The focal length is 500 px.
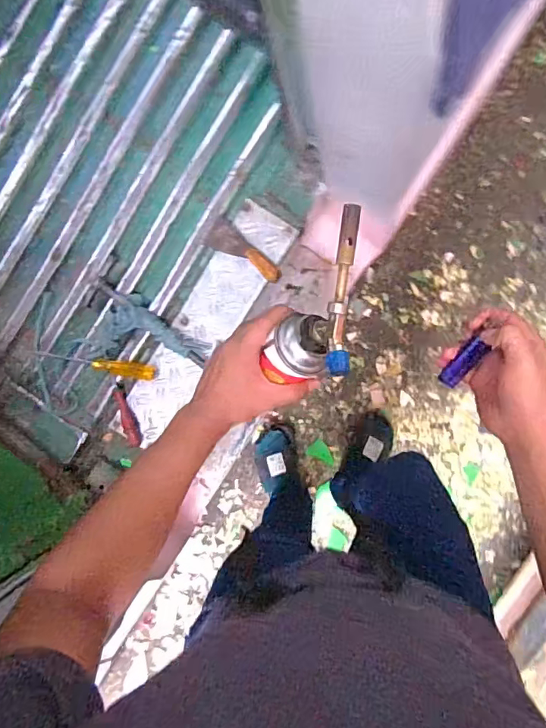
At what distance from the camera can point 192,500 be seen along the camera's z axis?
1.05 metres

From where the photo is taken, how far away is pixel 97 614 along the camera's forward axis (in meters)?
0.39

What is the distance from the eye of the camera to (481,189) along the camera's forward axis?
130.0 cm

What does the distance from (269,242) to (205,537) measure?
0.85 m

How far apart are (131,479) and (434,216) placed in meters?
1.13

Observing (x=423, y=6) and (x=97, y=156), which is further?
(x=97, y=156)

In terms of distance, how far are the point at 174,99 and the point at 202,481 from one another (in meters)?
0.74

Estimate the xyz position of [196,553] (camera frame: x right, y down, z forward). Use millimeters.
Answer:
(-204, 502, 1332)

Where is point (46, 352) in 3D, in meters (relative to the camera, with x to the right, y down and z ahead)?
(-0.404, -0.021, 0.895)

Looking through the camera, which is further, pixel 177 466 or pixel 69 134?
pixel 69 134

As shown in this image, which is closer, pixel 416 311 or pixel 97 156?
pixel 97 156

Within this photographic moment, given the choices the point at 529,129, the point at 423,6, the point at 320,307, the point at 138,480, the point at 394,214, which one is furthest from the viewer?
the point at 529,129

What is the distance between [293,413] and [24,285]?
71.4cm

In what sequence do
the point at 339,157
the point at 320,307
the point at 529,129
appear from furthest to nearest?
the point at 529,129 > the point at 320,307 > the point at 339,157

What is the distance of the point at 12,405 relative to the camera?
2.920ft

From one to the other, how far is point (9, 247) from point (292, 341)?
0.67 metres

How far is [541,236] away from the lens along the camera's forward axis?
1.29m

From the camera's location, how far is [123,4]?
34.08 inches

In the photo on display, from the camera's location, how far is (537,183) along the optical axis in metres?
1.29

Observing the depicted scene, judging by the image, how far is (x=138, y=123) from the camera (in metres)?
0.87

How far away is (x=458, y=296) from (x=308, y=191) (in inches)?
25.51

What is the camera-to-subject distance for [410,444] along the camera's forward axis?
4.316 ft

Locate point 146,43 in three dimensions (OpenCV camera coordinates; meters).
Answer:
(-0.218, -0.553, 0.866)
